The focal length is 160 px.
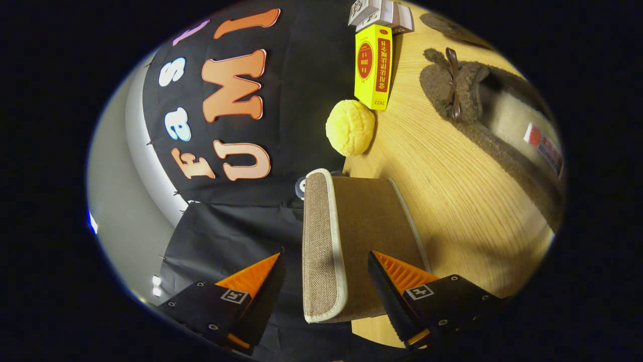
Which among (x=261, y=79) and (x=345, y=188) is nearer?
(x=345, y=188)

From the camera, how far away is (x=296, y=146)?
747 millimetres

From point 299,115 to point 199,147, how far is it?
60.2 centimetres

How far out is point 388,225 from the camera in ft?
0.718

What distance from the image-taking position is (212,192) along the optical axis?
96.4cm

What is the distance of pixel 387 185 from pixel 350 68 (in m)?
0.534

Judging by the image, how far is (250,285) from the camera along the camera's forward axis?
81mm

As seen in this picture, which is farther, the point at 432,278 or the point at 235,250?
the point at 235,250

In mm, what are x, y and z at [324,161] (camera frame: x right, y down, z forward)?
(-10, -150, 828)

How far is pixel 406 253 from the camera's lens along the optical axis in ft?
0.614

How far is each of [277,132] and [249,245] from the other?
0.769m

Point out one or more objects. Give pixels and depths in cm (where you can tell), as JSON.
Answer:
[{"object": "yellow carton", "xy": [373, 66]}, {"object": "brown shoe", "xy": [495, 118]}, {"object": "yellow sponge ball", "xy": [350, 127], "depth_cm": 37.6}, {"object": "white cartons", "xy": [382, 13]}]

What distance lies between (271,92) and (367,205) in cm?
61.5

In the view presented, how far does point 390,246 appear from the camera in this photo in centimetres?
19.3

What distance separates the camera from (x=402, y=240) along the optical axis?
7.96 inches

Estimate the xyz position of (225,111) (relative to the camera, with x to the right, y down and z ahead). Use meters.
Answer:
(-0.449, -0.388, 0.559)

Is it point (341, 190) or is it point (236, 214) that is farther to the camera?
point (236, 214)

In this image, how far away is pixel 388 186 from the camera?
290 millimetres
